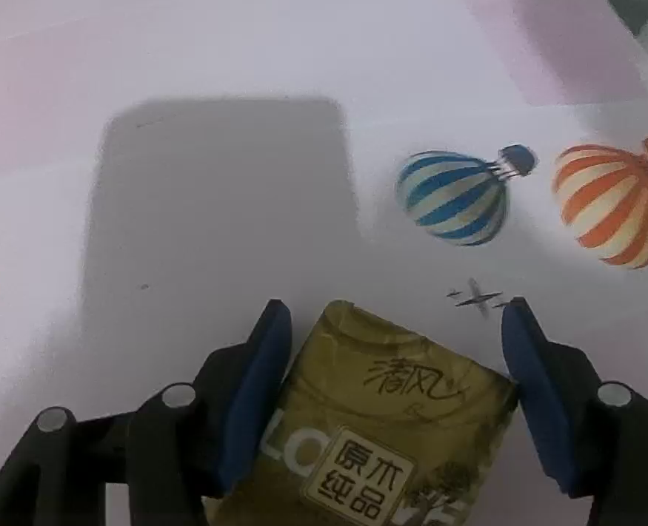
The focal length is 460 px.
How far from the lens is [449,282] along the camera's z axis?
0.473 ft

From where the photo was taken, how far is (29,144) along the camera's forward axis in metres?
0.157

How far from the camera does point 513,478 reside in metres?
0.117

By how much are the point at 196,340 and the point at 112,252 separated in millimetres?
43

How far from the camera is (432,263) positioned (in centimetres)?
14.7

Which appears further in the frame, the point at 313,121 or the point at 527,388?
the point at 313,121

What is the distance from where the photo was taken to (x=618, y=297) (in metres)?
0.143

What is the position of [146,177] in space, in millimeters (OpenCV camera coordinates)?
(-65, -28, 154)

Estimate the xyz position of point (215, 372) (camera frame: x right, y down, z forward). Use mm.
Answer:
(-22, 22, 88)

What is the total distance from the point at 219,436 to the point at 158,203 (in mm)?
99

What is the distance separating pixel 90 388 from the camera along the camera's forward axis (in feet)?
0.402

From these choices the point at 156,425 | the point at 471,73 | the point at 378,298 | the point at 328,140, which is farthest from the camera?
the point at 471,73

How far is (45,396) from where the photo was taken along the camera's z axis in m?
0.120

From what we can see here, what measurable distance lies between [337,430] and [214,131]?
0.121 meters

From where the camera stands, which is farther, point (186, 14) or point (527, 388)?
point (186, 14)

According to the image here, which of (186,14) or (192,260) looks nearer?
(192,260)

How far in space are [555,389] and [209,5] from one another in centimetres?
22.1

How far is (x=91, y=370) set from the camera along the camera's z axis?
12.5cm

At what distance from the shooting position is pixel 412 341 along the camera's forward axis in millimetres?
95

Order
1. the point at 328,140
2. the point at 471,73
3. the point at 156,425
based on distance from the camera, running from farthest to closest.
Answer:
the point at 471,73, the point at 328,140, the point at 156,425

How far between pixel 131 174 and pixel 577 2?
288 millimetres

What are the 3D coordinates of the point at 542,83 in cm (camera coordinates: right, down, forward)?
(10.5, -8.6, 18.9)

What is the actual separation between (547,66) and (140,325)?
21.8 centimetres
